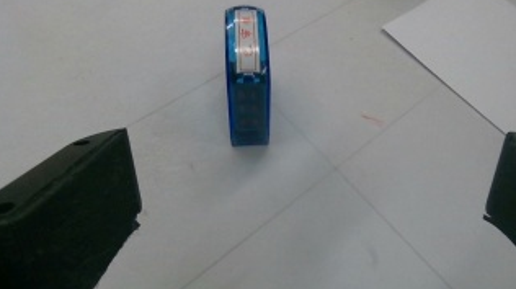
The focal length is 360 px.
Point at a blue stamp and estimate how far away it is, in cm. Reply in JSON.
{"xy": [245, 77], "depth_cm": 15.4}
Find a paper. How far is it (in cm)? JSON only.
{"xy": [515, 59], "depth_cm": 24.2}
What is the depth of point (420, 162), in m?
0.201
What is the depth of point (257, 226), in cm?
17.7
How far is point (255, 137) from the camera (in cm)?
19.1
